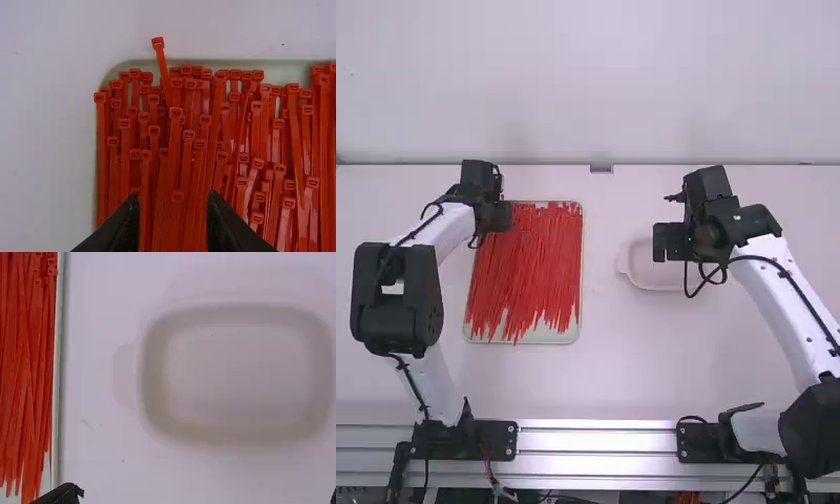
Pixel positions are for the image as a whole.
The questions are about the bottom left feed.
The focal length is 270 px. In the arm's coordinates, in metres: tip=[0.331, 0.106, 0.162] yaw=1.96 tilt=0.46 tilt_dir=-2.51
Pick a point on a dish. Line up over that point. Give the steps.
Dish: at (144, 367)
Going straight down, the gripper lands at: (229, 429)
Error right in the image ≈ -0.082 m
Error up in the image ≈ 0.064 m
Image right, in the arm's axes = (cos(yaw), sin(yaw)) = (cos(1.96), sin(1.96)) = (-0.379, 0.925)
Image up, in the arm's axes = (-sin(yaw), cos(yaw)) = (-0.925, -0.379)
Move = error right × image right + error up × image up = -0.082 × (-0.379, 0.925) + 0.064 × (-0.925, -0.379) = (-0.028, -0.100) m
Goal = tip + move = (0.331, 0.106) + (-0.028, -0.100) = (0.303, 0.006) m
Length of the move = √((-0.028)² + (-0.100)²) = 0.104 m
Lined up before the move (within 0.02 m)? 0.104 ≥ 0.02, so no
